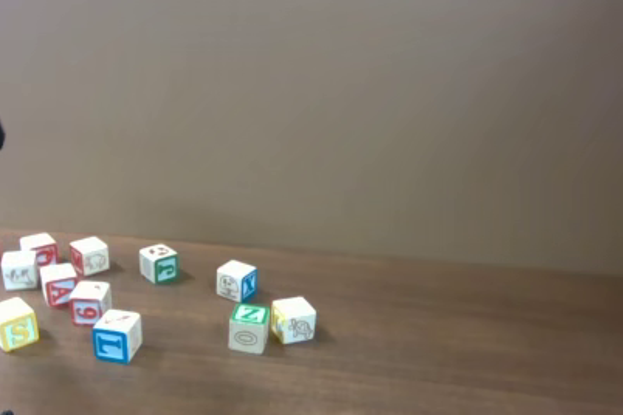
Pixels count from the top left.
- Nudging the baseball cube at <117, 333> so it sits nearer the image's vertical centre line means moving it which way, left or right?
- right
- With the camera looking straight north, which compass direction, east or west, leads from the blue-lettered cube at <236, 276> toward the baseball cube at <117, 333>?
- west
